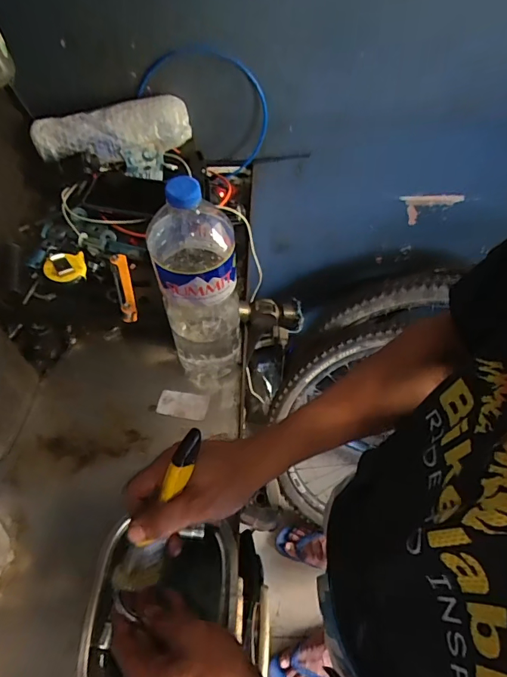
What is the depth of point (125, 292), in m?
0.624
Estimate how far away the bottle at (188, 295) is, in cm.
52.6
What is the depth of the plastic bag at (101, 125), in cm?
73.4
